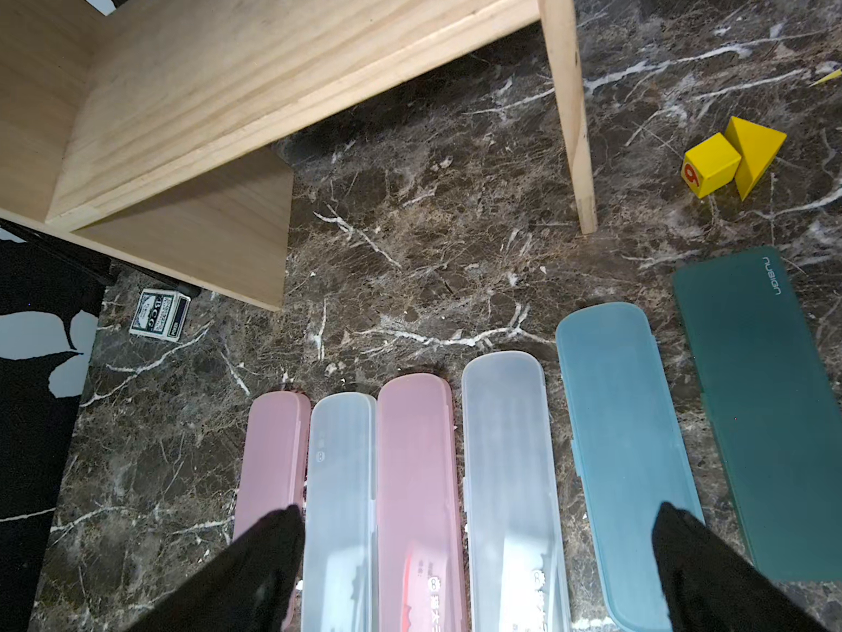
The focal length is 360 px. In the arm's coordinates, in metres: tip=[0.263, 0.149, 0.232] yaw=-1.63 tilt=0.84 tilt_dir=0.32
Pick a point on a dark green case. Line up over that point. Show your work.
Dark green case: at (804, 500)
Where the gripper would land: (582, 467)
Error right in the image ≈ 0.133 m
Error up in the image ≈ -0.012 m
Image right, in the arm's axes = (cos(yaw), sin(yaw)) = (cos(-1.63), sin(-1.63)) = (-0.059, -0.998)
Image up, in the arm's axes = (-sin(yaw), cos(yaw)) = (0.998, -0.059)
Move = error right * image right + error up * image up = 0.133 * (-0.059, -0.998) + (-0.012) * (0.998, -0.059) = (-0.020, -0.132) m
Target = tip + move = (0.263, 0.149) + (-0.020, -0.132) = (0.243, 0.017) m
Length of the move = sqrt((-0.020)^2 + (-0.132)^2) = 0.134 m
Already lined up (within 0.02 m)? 0.134 >= 0.02, so no
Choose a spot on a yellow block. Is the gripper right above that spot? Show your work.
Yellow block: at (711, 161)
Where the gripper would land: (582, 467)
Error right in the image ≈ 0.119 m
Error up in the image ≈ 0.216 m
Image right, in the arm's axes = (cos(yaw), sin(yaw)) = (cos(-1.63), sin(-1.63)) = (-0.059, -0.998)
Image up, in the arm's axes = (-sin(yaw), cos(yaw)) = (0.998, -0.059)
Move = error right * image right + error up * image up = 0.119 * (-0.059, -0.998) + 0.216 * (0.998, -0.059) = (0.209, -0.132) m
Target = tip + move = (0.263, 0.149) + (0.209, -0.132) = (0.472, 0.017) m
Length of the move = sqrt(0.209^2 + (-0.132)^2) = 0.247 m
Lined up (within 0.02 m)? 0.247 >= 0.02, so no
